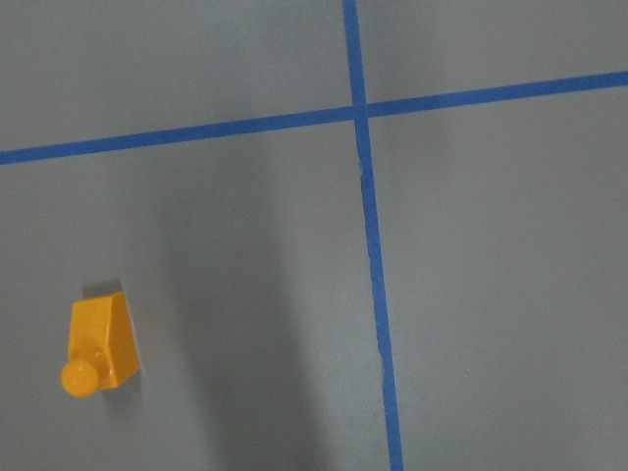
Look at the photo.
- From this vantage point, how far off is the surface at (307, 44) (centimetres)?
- 33.2 cm.
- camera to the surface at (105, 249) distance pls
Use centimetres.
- 35.4 cm.
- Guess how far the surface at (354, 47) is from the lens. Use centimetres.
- 33.1 cm.
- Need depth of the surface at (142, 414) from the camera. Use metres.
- 0.364 m.
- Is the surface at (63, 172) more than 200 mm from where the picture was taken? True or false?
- True.
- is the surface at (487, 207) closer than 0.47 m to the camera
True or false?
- True.
